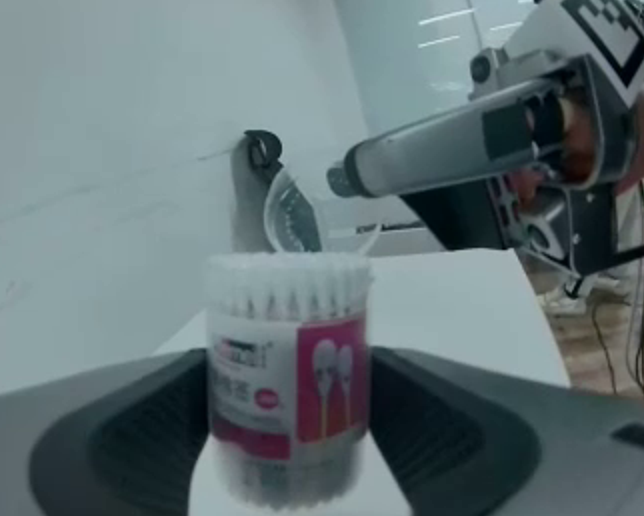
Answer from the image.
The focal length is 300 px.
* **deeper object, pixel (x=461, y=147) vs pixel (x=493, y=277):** pixel (x=493, y=277)
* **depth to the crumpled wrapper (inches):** No crumpled wrapper in view
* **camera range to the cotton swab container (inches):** 3.0
